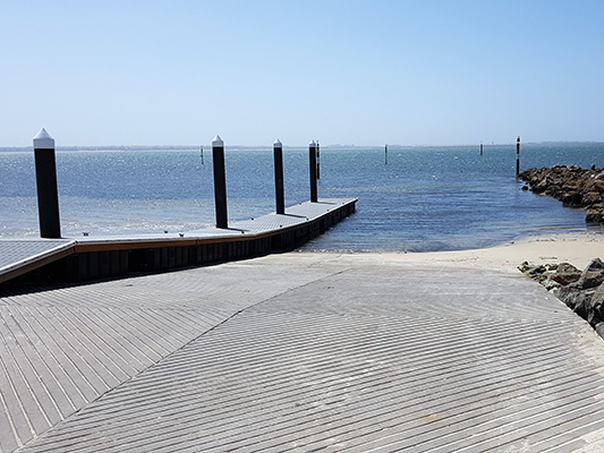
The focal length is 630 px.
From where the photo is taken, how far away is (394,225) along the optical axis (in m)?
25.2

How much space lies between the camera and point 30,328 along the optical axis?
20.2ft

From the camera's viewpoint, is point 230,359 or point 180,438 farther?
point 230,359

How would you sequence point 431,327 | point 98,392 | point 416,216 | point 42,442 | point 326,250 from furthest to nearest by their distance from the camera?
point 416,216, point 326,250, point 431,327, point 98,392, point 42,442

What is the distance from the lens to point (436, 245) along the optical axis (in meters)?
20.2

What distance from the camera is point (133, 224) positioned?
86.9ft

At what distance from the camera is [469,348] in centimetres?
567

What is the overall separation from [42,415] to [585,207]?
30968mm

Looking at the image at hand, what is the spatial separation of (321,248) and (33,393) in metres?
15.0

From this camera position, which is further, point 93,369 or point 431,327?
point 431,327

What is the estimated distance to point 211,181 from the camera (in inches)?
2528

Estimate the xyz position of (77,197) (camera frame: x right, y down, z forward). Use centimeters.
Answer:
(-1577, -203, 4410)

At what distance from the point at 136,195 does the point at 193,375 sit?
42024 millimetres

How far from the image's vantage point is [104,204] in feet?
125

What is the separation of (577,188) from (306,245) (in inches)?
948

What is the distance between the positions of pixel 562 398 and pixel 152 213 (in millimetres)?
28916

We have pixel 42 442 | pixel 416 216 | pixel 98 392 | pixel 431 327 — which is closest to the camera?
pixel 42 442

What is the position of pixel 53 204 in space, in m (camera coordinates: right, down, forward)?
(-4.20, -0.37, 10.62)

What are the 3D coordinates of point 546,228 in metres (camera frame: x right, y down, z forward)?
(9.34, 0.07, 23.78)

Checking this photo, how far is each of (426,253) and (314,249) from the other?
3.49 m

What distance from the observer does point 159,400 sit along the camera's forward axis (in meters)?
4.55

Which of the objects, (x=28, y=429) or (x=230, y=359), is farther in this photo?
(x=230, y=359)

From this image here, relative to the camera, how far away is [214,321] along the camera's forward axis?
664 cm
